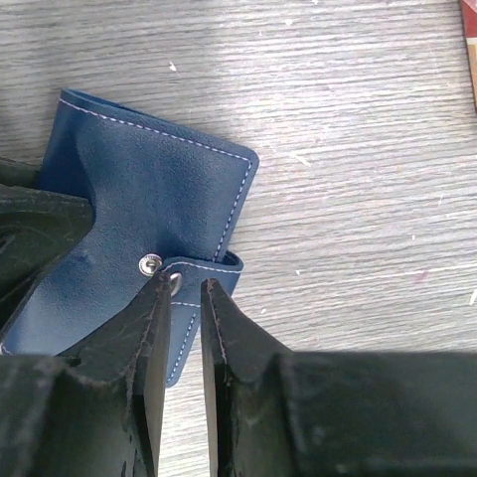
How far in front of the end effector tip, along its axis, is the metal snap @ (151, 260)? Reply in plain English.
0.6 inches in the pointing direction.
Relative to the hand, does the metal snap @ (151, 260) fall on the left or right? Reply in plain English.
Left.
